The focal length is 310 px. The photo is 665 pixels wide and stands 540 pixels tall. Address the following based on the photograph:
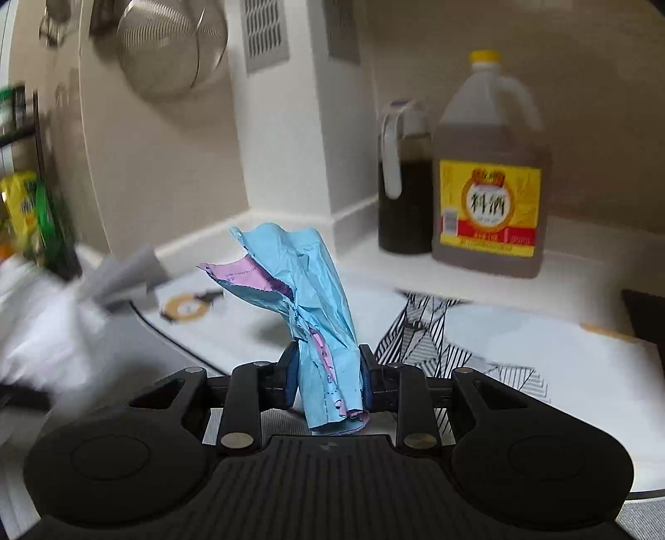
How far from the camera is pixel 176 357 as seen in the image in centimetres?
23.1

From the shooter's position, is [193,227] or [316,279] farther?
[193,227]

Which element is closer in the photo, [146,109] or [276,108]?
[146,109]

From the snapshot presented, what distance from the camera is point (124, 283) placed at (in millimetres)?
292

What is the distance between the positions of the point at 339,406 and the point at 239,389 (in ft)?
0.143

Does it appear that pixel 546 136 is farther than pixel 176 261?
No

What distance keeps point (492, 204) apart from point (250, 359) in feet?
0.908

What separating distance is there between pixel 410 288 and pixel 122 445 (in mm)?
305

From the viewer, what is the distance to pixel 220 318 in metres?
0.287

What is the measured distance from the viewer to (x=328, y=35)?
0.306 meters

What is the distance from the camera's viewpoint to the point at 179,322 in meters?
0.284

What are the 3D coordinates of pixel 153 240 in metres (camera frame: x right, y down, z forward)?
(-0.218, -0.046, 0.339)

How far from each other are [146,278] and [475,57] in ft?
1.459

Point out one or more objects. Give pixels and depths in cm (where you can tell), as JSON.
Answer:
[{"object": "metal strainer", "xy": [171, 46], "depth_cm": 24.8}, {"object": "dark sauce bottle", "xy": [407, 183], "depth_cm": 34.5}, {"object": "towel", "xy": [42, 324]}, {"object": "cooking wine jug", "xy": [491, 187], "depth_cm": 28.3}]

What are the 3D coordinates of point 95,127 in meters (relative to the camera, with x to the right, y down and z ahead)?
(-0.261, -0.168, 0.243)

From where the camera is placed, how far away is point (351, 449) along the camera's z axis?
5.5 cm

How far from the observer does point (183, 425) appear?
61mm

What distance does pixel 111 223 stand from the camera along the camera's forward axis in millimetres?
289
